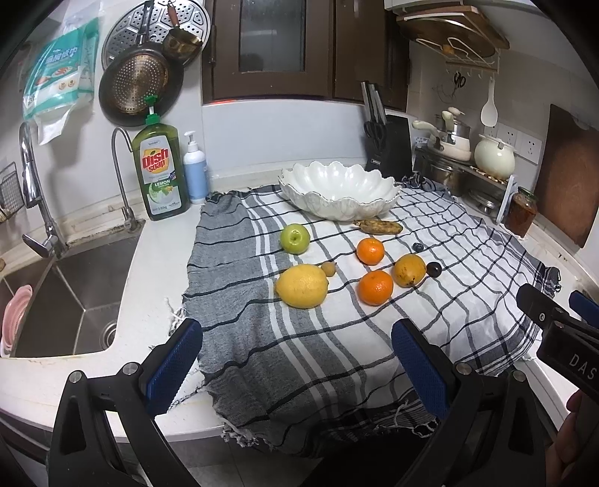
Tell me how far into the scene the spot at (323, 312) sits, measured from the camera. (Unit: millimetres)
282 mm
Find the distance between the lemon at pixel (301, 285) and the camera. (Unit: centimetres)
26.4 cm
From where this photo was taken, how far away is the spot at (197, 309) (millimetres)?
280 mm
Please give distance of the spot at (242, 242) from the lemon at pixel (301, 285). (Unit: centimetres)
18.3 cm
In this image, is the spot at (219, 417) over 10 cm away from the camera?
yes
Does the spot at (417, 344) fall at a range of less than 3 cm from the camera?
no
